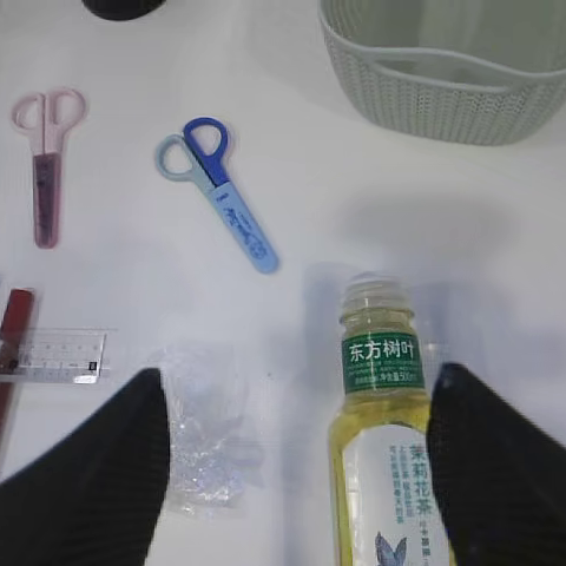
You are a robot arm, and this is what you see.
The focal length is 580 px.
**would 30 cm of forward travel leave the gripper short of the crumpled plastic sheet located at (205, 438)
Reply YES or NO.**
NO

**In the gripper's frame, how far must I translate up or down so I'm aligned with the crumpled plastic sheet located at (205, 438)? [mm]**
down 158

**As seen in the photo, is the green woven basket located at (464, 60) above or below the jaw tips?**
above

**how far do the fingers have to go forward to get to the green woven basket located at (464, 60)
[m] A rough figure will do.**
0.19

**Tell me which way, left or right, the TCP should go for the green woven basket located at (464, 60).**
right

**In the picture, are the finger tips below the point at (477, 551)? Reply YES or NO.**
NO

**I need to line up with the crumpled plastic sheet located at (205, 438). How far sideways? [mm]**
left 49

